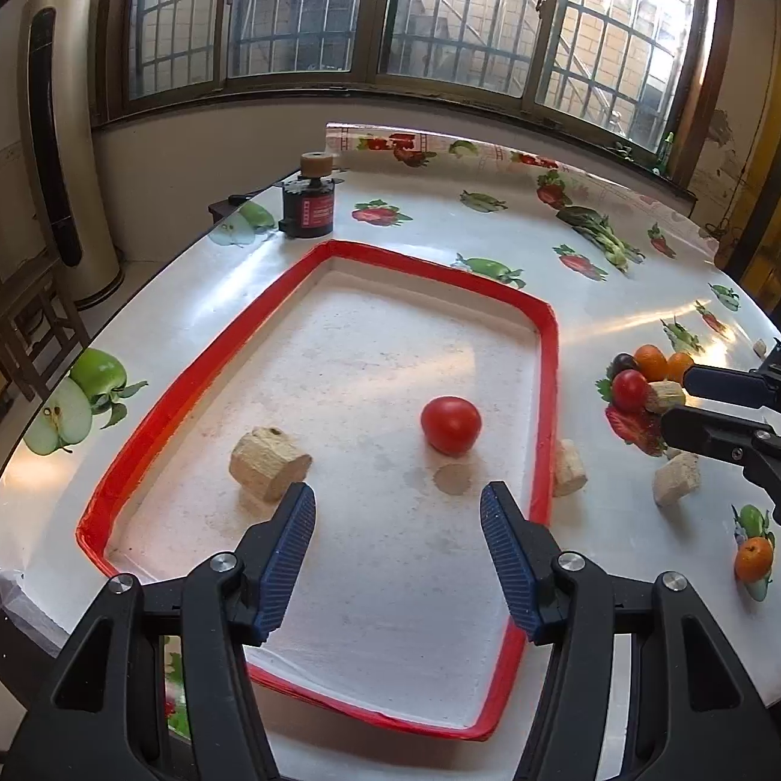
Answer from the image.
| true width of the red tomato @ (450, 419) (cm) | 3.3 |
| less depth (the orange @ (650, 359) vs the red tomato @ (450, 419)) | red tomato |
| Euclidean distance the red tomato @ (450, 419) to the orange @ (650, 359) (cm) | 20.8 |
